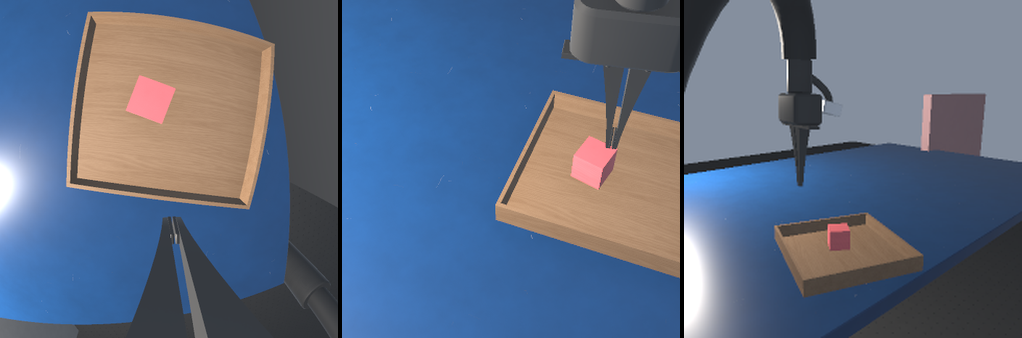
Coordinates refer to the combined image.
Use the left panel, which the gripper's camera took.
how far left or right do the fingers have to go to be in line with the block @ 150,99
(in inches) Reply in plain English.
That's 0.6 inches to the left.
I want to know how far the block @ 150,99 is from the camera. (in inches) Reply in plain English.
It's roughly 8.8 inches from the lens.
